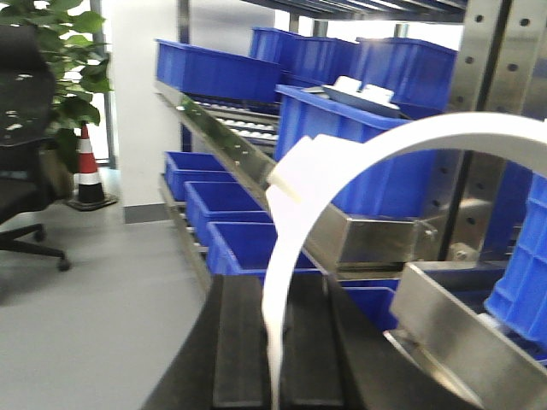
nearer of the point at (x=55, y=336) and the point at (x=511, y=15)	The point at (x=511, y=15)
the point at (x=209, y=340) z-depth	8.8 cm
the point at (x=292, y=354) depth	8.3 cm
